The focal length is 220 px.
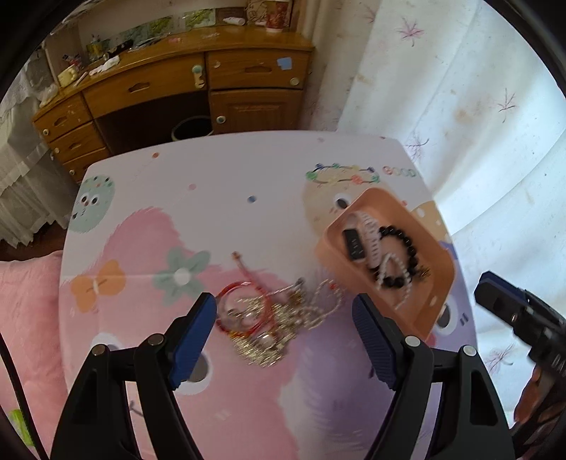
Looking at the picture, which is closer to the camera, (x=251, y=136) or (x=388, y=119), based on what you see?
(x=251, y=136)

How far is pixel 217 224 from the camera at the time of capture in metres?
0.270

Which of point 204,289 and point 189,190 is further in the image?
point 189,190

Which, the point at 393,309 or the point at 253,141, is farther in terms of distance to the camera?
the point at 253,141

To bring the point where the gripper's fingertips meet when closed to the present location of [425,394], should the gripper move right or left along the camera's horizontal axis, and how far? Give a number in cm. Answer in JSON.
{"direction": "right", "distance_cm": 4.4}

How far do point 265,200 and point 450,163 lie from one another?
1.070 feet

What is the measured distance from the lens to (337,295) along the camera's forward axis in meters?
0.250

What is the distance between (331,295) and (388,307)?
7.1cm

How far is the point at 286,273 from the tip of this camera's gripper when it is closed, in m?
0.124

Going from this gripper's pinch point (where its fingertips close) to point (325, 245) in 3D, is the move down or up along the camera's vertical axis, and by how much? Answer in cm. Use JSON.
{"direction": "up", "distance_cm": 3.0}

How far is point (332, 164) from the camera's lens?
33.7cm

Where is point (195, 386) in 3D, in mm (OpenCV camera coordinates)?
(-96, 162, 187)

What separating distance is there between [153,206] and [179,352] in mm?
264

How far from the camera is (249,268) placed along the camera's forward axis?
252mm

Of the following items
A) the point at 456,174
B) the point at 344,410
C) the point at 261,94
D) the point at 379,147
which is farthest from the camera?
the point at 261,94

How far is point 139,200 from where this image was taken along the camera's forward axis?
0.271 metres

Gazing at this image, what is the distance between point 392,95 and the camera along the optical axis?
346 mm

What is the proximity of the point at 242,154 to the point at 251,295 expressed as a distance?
21.8cm

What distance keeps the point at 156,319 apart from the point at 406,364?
0.250 metres

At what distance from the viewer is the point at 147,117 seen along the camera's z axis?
2.359ft

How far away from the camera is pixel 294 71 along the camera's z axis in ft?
1.870

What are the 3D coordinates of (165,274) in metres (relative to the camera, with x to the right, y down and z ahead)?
(-0.142, 0.042, 0.235)

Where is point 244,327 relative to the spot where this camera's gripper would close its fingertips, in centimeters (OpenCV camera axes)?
(-4.1, 6.1, 9.2)

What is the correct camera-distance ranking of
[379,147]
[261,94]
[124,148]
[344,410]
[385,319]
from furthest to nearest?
[124,148], [261,94], [379,147], [344,410], [385,319]

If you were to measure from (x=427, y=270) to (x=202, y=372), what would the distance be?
1.039 feet

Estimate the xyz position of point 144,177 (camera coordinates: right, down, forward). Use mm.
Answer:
(-221, -100, 288)

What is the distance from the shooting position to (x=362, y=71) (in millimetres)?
322
